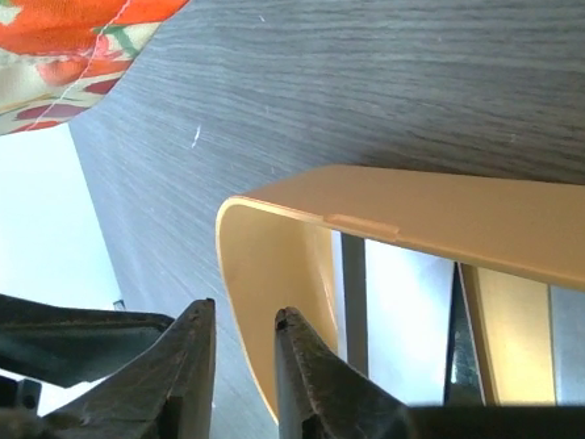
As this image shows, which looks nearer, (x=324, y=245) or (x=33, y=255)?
(x=324, y=245)

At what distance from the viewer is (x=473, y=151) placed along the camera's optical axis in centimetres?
14.6

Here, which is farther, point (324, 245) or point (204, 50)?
point (204, 50)

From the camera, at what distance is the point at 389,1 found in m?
0.153

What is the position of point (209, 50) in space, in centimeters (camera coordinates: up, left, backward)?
(7.7, 3.8, -25.9)

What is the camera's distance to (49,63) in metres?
0.135

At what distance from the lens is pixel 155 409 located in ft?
0.251

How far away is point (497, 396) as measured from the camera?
153mm

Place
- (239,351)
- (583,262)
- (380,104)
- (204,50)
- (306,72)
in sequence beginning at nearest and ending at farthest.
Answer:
1. (583,262)
2. (380,104)
3. (306,72)
4. (204,50)
5. (239,351)

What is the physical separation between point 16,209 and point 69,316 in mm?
626

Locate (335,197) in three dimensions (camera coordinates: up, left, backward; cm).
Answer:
(0.6, -1.1, -15.0)

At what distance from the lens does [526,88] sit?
12.7 cm

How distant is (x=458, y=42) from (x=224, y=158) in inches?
6.62

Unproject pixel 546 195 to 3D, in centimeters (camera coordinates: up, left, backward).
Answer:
(0.5, -5.3, -12.3)

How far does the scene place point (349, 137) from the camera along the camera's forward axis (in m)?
0.189

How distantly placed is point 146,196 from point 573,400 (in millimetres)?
381

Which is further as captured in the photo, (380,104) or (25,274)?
(25,274)

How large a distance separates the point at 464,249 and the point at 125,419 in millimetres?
65

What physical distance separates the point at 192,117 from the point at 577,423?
28.8 cm

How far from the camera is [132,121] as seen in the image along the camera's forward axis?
16.42 inches

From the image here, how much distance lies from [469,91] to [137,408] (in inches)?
4.18

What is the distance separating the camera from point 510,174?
0.453 feet

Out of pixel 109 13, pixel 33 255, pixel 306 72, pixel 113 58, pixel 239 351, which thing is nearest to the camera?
pixel 109 13
